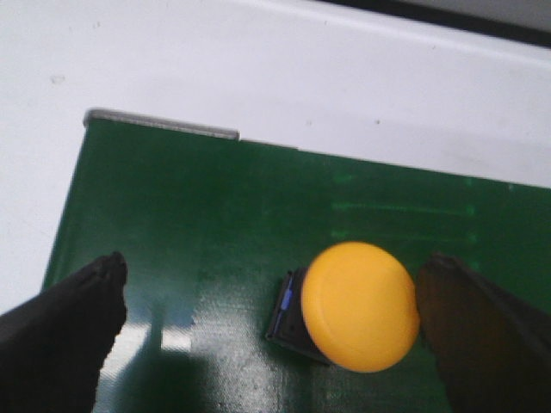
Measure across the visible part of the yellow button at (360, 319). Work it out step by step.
True span ≈ 3.6 cm
Opposite edges: (360, 242), (360, 372)
Apparent span = 372 - 242 = 130 px
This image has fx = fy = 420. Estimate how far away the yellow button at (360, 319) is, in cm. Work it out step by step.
Depth = focal length × true span / apparent span = 420 × 3.6 / 130 = 11.6 cm
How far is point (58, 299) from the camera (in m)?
0.078
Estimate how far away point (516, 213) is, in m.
0.237
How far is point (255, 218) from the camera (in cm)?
21.3
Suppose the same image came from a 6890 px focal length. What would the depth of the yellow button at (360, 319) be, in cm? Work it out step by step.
Depth = focal length × true span / apparent span = 6890 × 3.6 / 130 = 190.8 cm
